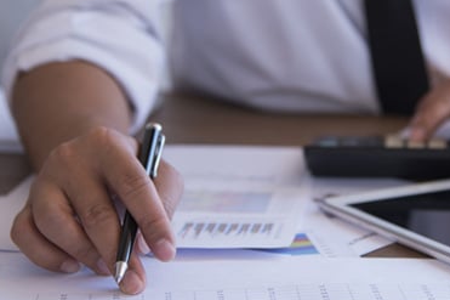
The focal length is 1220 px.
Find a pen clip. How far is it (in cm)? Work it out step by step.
Pixel: (152, 148)
Opposite edges: (148, 175), (154, 123)
Apparent span = sqrt((154 - 148)^2 + (175 - 123)^2) = 52 px
True span: about 4.2 cm
Distance = focal length * true span / apparent span = 1220 * 4.2 / 52 = 98.5 cm
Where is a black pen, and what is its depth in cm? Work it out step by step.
Pixel: (129, 221)
Opposite edges: (117, 283), (157, 124)
Apparent span = sqrt((157 - 117)^2 + (283 - 124)^2) = 164 px
True span: about 12.9 cm
Distance = focal length * true span / apparent span = 1220 * 12.9 / 164 = 96.0 cm
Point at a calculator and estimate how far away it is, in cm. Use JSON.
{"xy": [391, 157], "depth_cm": 109.1}
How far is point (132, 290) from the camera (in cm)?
85.7
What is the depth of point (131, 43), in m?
1.28
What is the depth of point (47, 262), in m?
0.89
